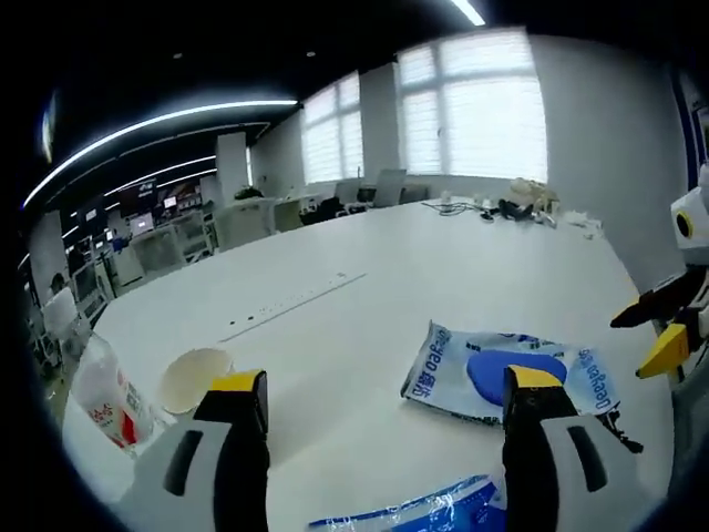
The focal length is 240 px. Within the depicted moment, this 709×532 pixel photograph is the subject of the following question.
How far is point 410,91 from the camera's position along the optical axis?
2175 millimetres

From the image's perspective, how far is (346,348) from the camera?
0.268 m

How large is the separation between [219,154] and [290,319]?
5728mm

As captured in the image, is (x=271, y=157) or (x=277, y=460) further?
(x=271, y=157)

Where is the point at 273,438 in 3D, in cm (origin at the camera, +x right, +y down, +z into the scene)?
(-9.3, 14.5, 15.3)

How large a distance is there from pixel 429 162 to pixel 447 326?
8.388 ft

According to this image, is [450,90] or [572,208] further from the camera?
[450,90]

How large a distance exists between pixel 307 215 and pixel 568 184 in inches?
106.53

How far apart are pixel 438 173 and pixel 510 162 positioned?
838 millimetres

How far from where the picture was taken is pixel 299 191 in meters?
3.362

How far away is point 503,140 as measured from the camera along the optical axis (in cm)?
177.1

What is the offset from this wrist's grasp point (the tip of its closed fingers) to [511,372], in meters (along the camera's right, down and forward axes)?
(0.070, 0.000, -0.027)

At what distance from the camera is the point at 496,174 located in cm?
196.3

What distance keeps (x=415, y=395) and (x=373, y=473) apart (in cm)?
7.9

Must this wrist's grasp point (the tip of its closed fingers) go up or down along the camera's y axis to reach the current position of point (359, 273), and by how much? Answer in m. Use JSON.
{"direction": "up", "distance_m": 0.051}

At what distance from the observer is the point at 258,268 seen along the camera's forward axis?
54.6 centimetres

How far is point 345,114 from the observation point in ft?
9.907

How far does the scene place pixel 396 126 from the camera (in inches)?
98.15

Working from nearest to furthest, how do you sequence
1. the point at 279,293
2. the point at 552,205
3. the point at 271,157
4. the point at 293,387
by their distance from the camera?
the point at 293,387, the point at 279,293, the point at 552,205, the point at 271,157

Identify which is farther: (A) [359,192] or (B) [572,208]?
(A) [359,192]

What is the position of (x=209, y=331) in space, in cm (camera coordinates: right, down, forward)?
(-27.1, 9.4, 29.7)

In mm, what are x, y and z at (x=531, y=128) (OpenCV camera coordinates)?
(1420, -1354, 1528)

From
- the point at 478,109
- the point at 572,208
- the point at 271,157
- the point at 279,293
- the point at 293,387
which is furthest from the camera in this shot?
the point at 271,157

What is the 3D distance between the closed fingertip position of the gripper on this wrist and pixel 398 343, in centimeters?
15.5

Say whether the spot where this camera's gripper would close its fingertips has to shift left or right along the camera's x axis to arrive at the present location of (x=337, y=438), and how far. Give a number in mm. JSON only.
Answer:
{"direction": "left", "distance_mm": 32}

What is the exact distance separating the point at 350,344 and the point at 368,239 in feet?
1.510

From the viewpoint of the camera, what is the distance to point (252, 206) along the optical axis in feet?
5.287
